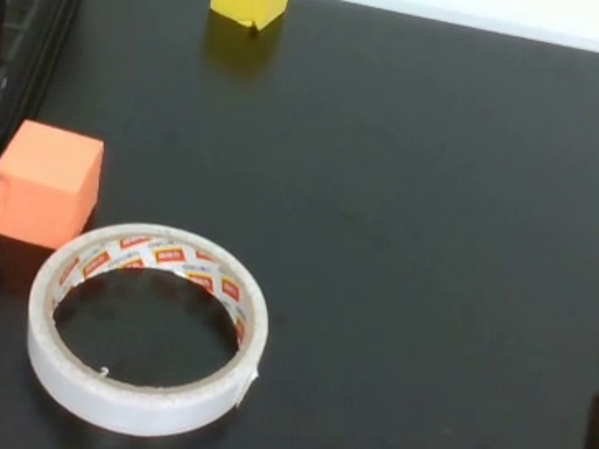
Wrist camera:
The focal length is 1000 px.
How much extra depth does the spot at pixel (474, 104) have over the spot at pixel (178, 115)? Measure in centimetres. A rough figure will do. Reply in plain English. The camera's distance to the spot at pixel (474, 104) is greater than its distance to the spot at pixel (178, 115) by 8 cm.
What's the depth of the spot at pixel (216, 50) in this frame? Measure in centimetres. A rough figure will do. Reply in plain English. Looking through the camera, the spot at pixel (216, 50) is about 59 cm away.
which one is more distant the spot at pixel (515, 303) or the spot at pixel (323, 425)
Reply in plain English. Of the pair the spot at pixel (515, 303) and the spot at pixel (323, 425), the one farther out is the spot at pixel (515, 303).
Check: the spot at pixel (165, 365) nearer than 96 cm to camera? yes
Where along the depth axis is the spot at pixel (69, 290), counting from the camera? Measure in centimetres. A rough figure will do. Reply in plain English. The spot at pixel (69, 290) is at a depth of 42 cm.
